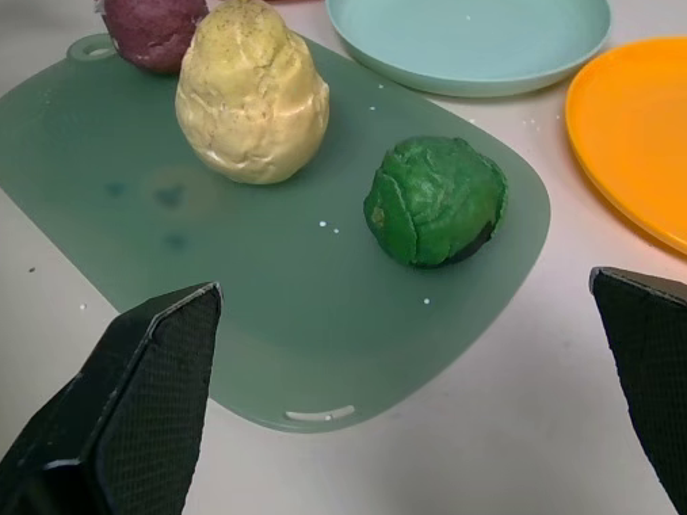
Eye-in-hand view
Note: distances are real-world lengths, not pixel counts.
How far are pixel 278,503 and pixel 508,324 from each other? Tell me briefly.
Going straight from pixel 278,503 to pixel 508,324 covers 11.7 cm.
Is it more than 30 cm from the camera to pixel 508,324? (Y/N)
N
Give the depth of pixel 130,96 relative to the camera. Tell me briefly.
The depth of pixel 130,96 is 33.4 cm.
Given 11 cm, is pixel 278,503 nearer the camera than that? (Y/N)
N
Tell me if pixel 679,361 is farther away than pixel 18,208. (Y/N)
N
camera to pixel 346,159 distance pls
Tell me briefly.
The camera is separated from pixel 346,159 by 29.3 cm.
